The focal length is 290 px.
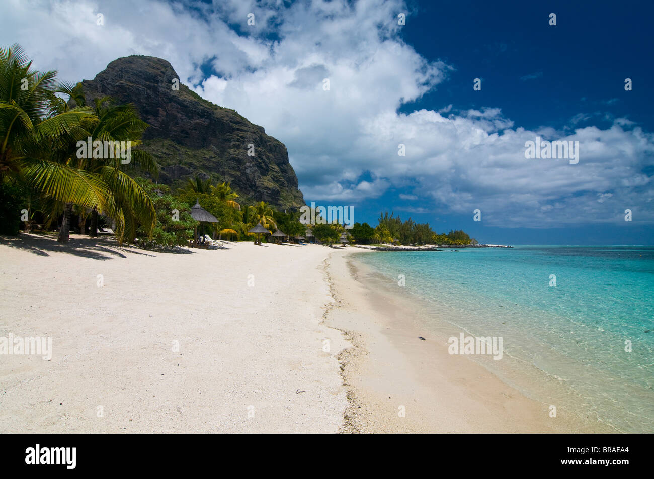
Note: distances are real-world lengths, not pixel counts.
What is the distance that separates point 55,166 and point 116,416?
1065 centimetres

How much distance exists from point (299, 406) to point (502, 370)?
4426 mm

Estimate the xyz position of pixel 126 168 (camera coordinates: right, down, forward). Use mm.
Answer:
(-10446, -3696, 15086)

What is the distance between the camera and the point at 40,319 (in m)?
4.66

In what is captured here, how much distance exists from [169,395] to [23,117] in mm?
11095

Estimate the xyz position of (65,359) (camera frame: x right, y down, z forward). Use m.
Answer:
(-3.34, 1.54, 3.70)

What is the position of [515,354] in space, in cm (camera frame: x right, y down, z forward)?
(428, 261, 657)

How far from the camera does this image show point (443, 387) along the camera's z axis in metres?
4.55

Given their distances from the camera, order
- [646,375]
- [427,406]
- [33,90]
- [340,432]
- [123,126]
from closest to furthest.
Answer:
[340,432] < [427,406] < [646,375] < [33,90] < [123,126]

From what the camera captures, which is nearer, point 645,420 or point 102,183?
point 645,420

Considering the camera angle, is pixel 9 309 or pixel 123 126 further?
pixel 123 126

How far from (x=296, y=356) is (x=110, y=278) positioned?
6.16 m

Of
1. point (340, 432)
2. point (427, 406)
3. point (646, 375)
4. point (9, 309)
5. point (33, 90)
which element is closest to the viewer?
point (340, 432)

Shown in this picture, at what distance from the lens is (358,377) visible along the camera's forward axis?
4375 mm

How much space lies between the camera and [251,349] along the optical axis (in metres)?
4.83

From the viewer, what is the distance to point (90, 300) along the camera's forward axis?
5.88 m

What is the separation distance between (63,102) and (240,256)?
1188 cm

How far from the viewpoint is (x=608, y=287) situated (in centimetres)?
1934

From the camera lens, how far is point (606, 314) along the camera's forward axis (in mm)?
11250

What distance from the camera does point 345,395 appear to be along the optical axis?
3705 millimetres

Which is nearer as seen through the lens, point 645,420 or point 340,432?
point 340,432

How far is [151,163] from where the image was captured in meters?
15.7

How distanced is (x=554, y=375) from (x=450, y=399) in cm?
299
